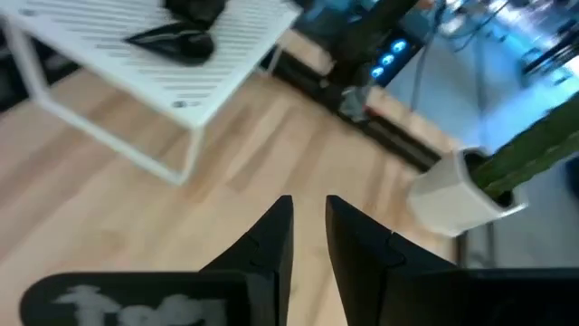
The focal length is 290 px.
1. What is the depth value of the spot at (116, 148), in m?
0.410 m
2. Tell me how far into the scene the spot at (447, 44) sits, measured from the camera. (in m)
3.343 m
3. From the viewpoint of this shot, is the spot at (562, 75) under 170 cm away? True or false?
false
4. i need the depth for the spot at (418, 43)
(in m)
1.933 m
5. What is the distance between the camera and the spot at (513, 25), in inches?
151.1 in
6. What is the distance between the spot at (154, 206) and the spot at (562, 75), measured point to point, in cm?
543.1 cm
